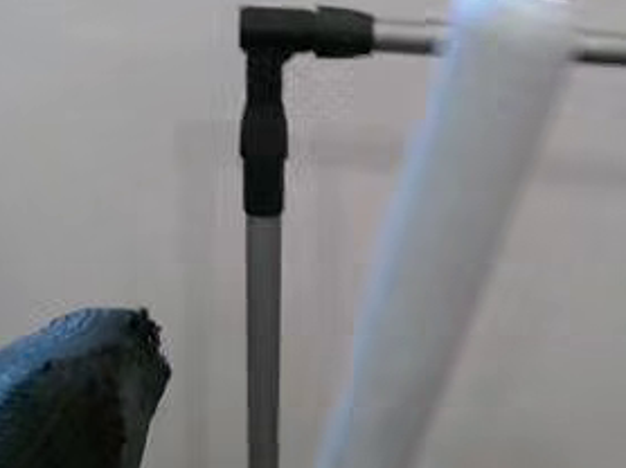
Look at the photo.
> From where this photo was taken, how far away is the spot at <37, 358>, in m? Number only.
0.085
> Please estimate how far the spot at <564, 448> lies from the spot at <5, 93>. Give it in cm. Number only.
57.1
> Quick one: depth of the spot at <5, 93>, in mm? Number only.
601
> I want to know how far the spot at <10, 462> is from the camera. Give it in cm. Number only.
7.3
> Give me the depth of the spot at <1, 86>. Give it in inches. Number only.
23.6
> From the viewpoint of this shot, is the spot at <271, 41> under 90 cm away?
yes
